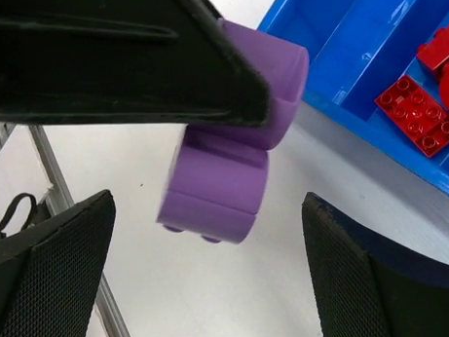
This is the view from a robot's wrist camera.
Please tell me how long the red lego near (408, 104) is. Use millimetres. Leave out the unit. 62
What's the camera depth reading for the red lego near (408, 104) in millimetres? Leave out the unit. 291
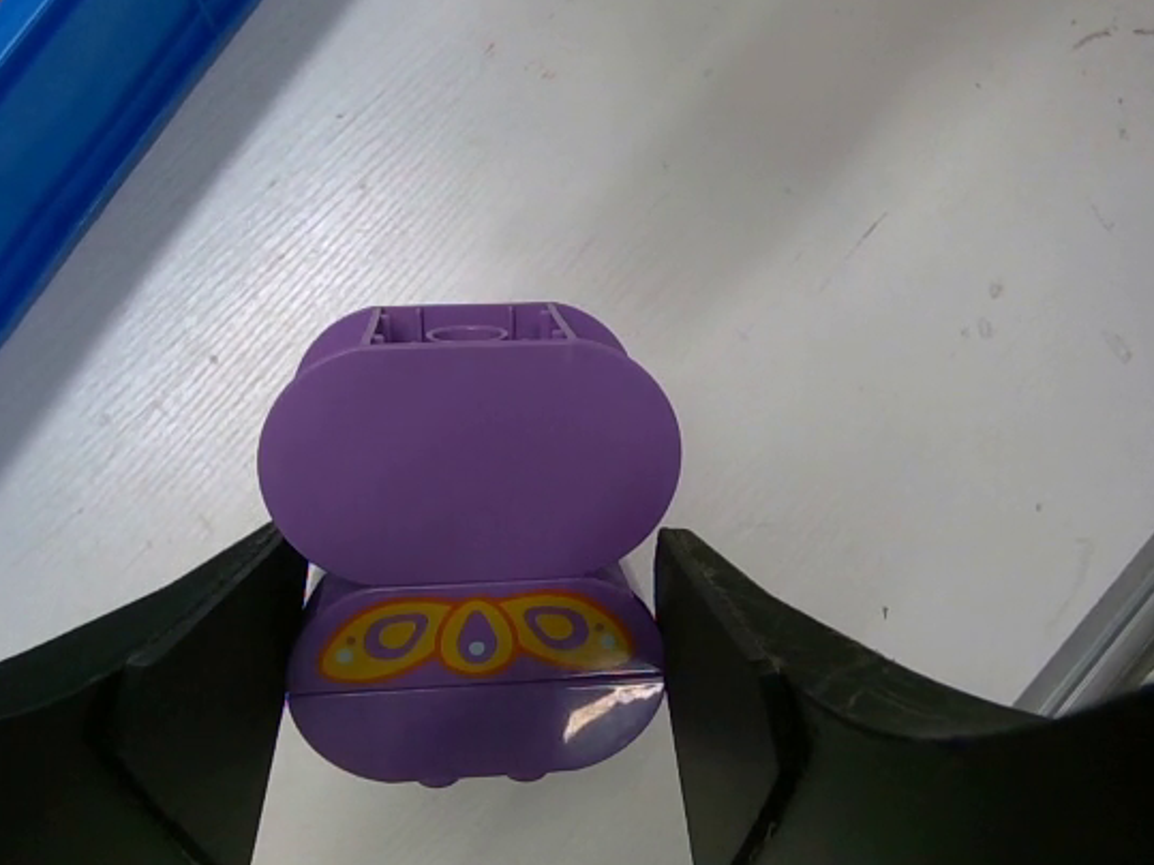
What's the camera depth reading for the purple oval lego near (427, 454) in millimetres? Leave out the unit. 124
